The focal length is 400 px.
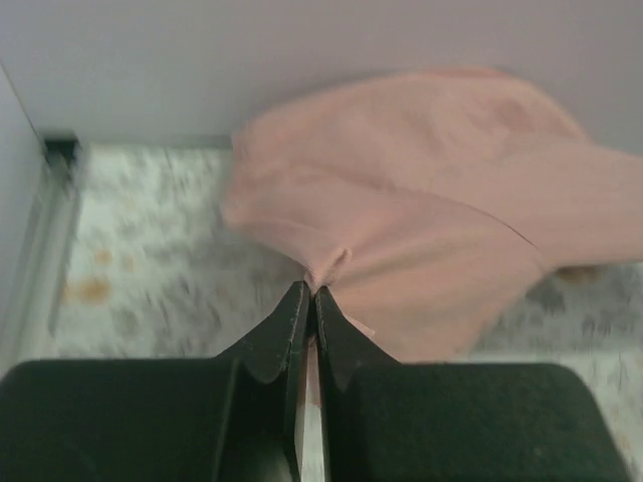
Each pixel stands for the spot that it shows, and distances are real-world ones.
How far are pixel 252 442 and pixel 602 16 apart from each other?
23.37 inches

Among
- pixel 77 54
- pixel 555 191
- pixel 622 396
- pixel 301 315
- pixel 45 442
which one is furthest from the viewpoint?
pixel 622 396

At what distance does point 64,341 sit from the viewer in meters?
0.349

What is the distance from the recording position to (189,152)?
0.499 m

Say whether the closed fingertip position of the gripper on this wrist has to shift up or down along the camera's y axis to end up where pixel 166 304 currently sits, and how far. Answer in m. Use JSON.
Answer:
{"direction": "down", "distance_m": 0.041}

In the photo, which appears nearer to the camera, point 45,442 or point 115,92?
point 45,442

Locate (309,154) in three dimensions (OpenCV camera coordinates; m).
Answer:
(-0.003, -0.085, 0.371)

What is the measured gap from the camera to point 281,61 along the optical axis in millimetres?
448

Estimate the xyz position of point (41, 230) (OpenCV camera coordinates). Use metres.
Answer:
(-0.302, -0.016, 0.432)

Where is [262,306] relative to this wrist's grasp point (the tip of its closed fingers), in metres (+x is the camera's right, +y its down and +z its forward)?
(-0.051, 0.046, 0.257)

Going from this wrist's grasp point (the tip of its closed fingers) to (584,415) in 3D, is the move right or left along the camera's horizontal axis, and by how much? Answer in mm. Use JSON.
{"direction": "right", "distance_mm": 23}

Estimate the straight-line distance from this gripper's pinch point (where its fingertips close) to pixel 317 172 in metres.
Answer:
0.223

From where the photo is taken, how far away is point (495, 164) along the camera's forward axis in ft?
1.217

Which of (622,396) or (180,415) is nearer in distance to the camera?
(180,415)

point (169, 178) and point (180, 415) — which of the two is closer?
point (180, 415)

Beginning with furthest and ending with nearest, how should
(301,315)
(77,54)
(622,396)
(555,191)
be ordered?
(622,396)
(77,54)
(555,191)
(301,315)

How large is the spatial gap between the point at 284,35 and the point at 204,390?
0.457 metres

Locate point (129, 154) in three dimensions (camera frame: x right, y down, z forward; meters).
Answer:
(-0.226, -0.111, 0.479)

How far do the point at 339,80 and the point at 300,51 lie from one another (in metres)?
0.062

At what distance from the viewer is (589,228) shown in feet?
1.120

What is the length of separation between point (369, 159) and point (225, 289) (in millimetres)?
195

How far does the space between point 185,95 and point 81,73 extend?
4.25 inches

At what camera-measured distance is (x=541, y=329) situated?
465 mm

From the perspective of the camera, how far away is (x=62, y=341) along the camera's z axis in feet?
1.143

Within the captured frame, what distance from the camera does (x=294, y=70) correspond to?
1.509ft

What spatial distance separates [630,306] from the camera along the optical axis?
51.7 cm

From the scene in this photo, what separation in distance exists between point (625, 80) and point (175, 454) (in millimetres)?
698
